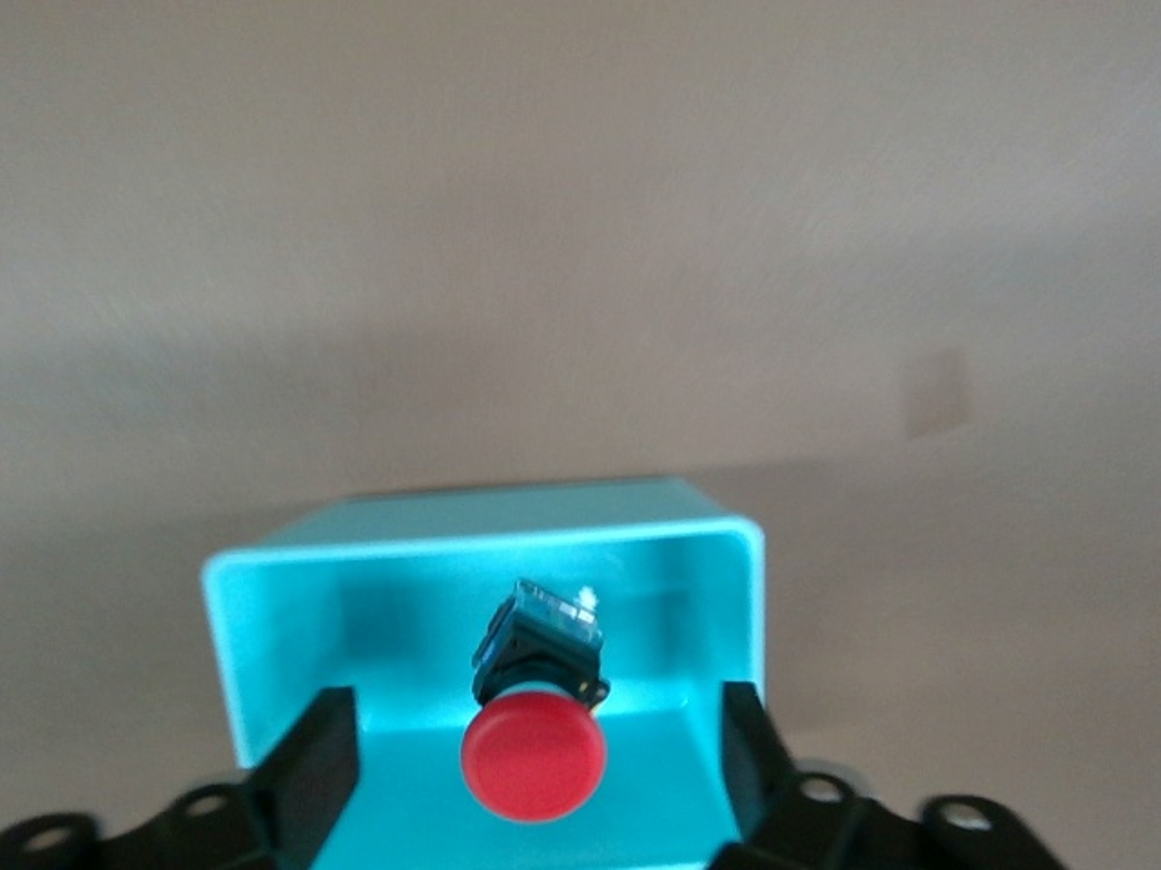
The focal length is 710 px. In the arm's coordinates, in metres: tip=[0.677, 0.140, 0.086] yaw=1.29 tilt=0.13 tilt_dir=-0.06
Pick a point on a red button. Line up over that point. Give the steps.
Red button: at (534, 744)
Going straight down, the gripper lands at: (550, 562)
Gap right in the picture ≈ -0.003 m
Gap up in the picture ≈ -0.019 m
Picture right, in the arm's axes = (cos(yaw), sin(yaw)) = (cos(1.29), sin(1.29)) = (0.277, 0.961)
Picture up, in the arm's axes = (-sin(yaw), cos(yaw)) = (-0.961, 0.277)
Move = gap right * picture right + gap up * picture up = -0.003 * (0.277, 0.961) + (-0.019) * (-0.961, 0.277) = (0.017, -0.008) m
Target = tip + move = (0.677, 0.140) + (0.017, -0.008) = (0.694, 0.132) m
Distance to move = sqrt(0.017^2 + (-0.008)^2) = 0.019 m
Lined up to begin with (within 0.02 m)? 0.019 < 0.02, so yes
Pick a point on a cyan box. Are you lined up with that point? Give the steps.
Cyan box: at (372, 597)
Going straight down, the gripper lands at: (550, 562)
Gap right in the picture ≈ -0.064 m
Gap up in the picture ≈ -0.010 m
Picture right, in the arm's axes = (cos(yaw), sin(yaw)) = (cos(1.29), sin(1.29)) = (0.277, 0.961)
Picture up, in the arm's axes = (-sin(yaw), cos(yaw)) = (-0.961, 0.277)
Move = gap right * picture right + gap up * picture up = -0.064 * (0.277, 0.961) + (-0.010) * (-0.961, 0.277) = (-0.008, -0.064) m
Target = tip + move = (0.677, 0.140) + (-0.008, -0.064) = (0.669, 0.076) m
Distance to move = sqrt((-0.008)^2 + (-0.064)^2) = 0.064 m
Lined up (within 0.02 m)? 0.064 >= 0.02, so no
